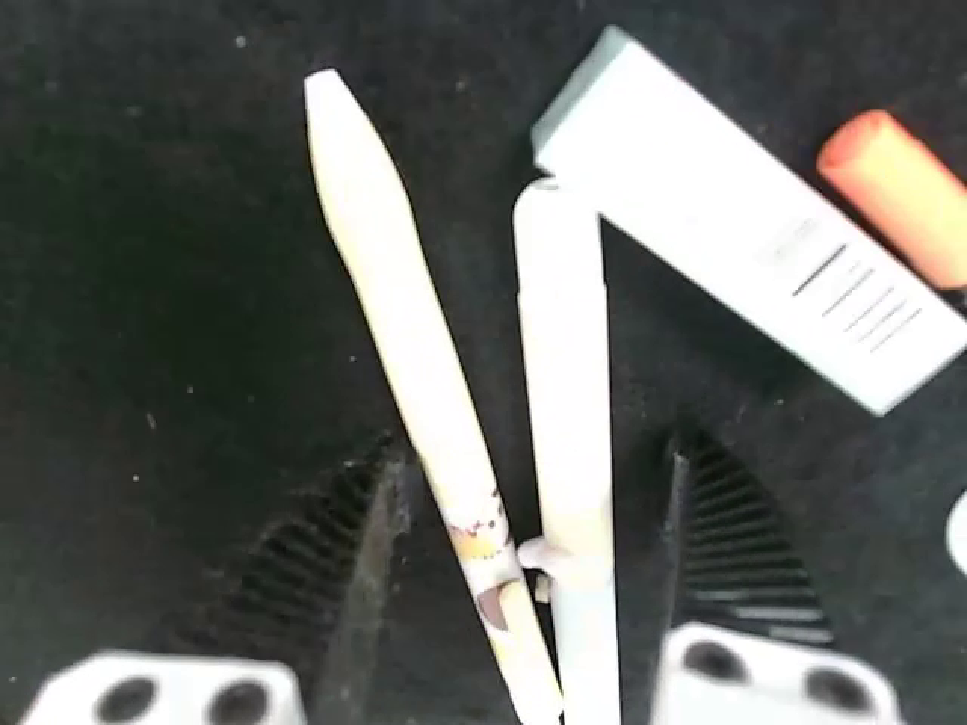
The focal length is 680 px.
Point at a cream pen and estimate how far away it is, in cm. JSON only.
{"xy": [405, 340], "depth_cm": 10.3}
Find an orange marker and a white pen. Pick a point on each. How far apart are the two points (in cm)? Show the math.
Orange marker: pixel (892, 188), depth: about 8.8 cm
White pen: pixel (562, 348), depth: about 10.1 cm
Difference across the image: about 4.5 cm
Depth difference = 10.1 - 8.8 = 1.3 cm
Distance = sqrt(difference across the image^2 + depth difference^2) = sqrt(4.5^2 + 1.3^2) = 4.7 cm
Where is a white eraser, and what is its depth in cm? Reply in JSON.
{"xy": [756, 227], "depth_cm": 9.1}
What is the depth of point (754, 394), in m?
0.11
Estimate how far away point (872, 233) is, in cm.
9.7
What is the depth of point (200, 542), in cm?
13.7
